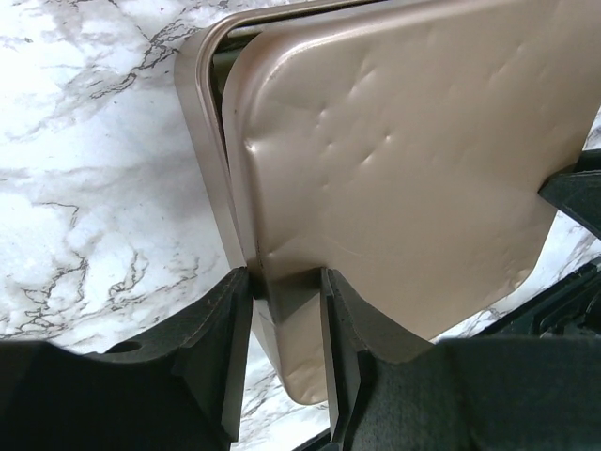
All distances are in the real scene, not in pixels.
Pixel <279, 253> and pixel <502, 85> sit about 4 in from each other.
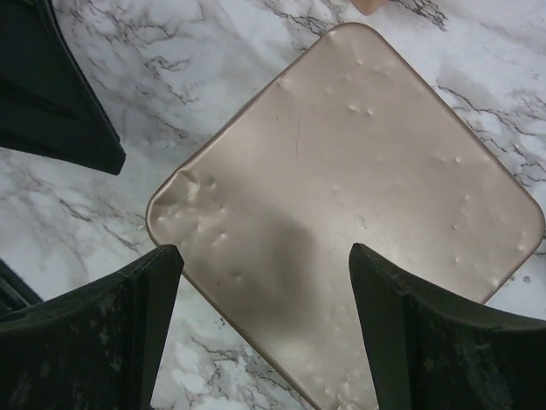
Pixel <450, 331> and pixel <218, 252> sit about 6 in from each other.
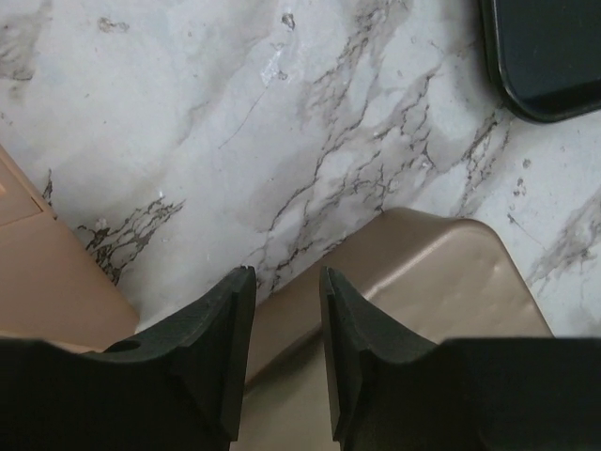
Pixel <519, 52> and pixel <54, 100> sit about 10 in from each other.
